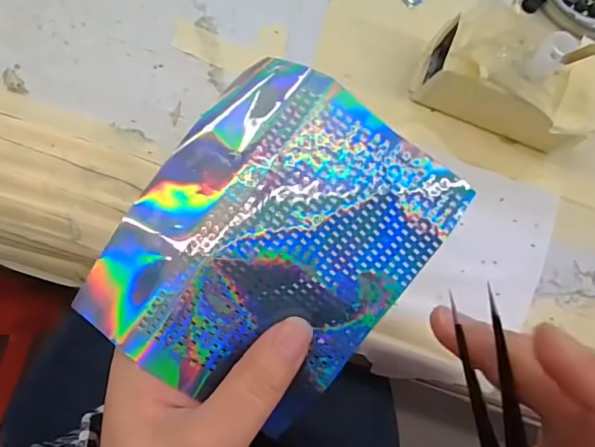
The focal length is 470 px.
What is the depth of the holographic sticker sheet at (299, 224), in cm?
17.4
